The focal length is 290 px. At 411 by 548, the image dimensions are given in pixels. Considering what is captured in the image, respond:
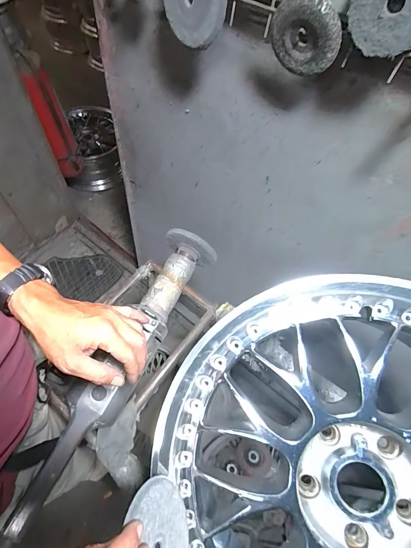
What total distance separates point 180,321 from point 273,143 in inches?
35.47

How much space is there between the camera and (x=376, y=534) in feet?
1.16

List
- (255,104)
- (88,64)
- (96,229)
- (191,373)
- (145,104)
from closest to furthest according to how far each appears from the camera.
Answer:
(191,373), (255,104), (145,104), (96,229), (88,64)

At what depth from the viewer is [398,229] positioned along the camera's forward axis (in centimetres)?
51.3

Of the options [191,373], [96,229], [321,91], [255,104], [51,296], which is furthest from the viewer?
[96,229]

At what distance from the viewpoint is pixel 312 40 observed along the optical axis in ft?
1.14

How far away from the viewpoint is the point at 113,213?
1599 mm

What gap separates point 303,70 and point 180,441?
0.50m

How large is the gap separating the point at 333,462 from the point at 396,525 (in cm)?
8.5

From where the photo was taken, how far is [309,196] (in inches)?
22.20

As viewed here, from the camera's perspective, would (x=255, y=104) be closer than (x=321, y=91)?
No

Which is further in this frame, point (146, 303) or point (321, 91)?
point (146, 303)

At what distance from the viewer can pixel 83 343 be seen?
31.5cm

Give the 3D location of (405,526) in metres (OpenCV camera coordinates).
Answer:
(0.218, 0.277, 0.354)

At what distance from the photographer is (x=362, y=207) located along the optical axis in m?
0.52

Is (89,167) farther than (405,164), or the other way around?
(89,167)

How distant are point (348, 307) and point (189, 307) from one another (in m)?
0.94

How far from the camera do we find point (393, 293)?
0.37m

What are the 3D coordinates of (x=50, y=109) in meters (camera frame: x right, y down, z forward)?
(-0.584, -0.615, 1.028)

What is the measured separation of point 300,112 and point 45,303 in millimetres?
463

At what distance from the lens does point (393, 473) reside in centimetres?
36.7

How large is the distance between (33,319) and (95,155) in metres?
1.34

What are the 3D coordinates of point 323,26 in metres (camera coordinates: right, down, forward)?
(0.127, -0.272, 0.326)
